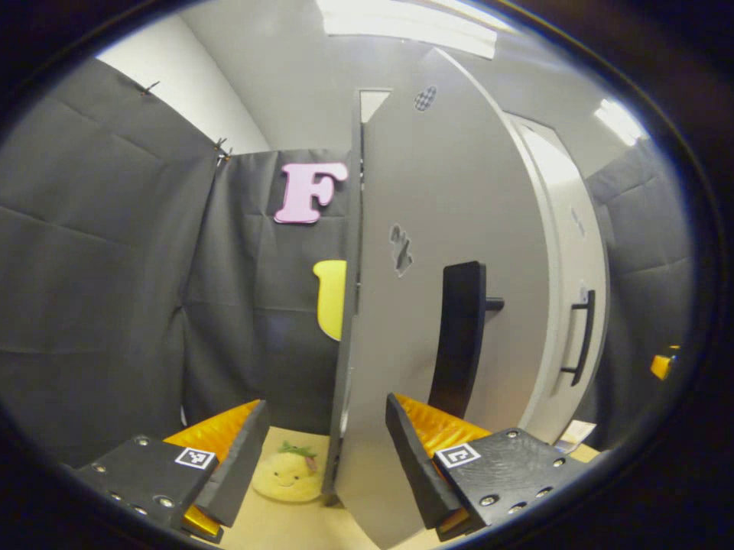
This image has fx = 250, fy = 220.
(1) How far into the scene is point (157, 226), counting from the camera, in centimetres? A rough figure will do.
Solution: roughly 61 cm
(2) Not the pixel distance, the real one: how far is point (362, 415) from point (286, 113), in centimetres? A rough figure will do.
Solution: roughly 292 cm
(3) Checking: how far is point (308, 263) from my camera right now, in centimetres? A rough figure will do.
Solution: roughly 89 cm
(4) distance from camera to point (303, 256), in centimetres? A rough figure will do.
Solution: roughly 89 cm
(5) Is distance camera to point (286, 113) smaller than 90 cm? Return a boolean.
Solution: false
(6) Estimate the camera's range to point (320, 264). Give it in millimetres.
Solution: roughly 887 mm
